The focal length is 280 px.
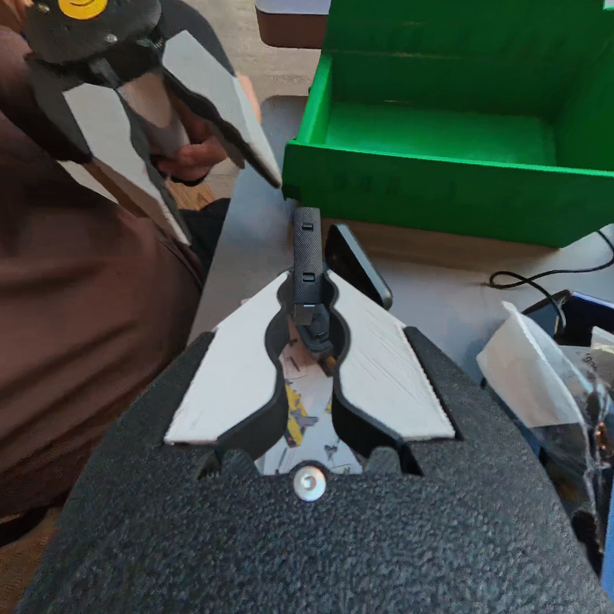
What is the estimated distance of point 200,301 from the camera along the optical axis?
0.952 ft

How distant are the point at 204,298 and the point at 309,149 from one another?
17.2 cm

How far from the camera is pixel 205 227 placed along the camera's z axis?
43.4 centimetres

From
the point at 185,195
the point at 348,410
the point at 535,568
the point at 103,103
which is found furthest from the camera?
the point at 185,195

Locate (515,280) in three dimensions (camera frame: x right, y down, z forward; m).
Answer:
(0.203, -0.027, 0.272)

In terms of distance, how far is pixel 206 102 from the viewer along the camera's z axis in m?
0.155

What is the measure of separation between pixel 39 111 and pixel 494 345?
0.405 m

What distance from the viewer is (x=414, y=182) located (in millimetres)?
228

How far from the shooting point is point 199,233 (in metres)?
0.432

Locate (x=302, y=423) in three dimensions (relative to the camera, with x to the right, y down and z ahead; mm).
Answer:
(-4, 96, 236)

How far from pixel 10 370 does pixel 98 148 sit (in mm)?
166

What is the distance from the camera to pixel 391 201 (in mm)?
260

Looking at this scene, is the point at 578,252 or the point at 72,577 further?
the point at 578,252

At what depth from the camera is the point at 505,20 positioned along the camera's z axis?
26.7 cm

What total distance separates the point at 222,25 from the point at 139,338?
216.2 centimetres

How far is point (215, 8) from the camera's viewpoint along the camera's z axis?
1675 mm

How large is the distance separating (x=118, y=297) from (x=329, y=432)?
22.3 centimetres

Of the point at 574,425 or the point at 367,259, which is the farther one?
the point at 367,259

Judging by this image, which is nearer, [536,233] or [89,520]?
[89,520]

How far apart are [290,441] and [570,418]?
178 mm

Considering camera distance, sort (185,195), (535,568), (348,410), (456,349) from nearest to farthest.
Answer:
1. (535,568)
2. (348,410)
3. (456,349)
4. (185,195)

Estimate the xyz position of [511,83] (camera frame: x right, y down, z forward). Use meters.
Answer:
(0.229, -0.251, 0.307)

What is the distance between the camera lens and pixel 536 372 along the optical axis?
0.473 ft
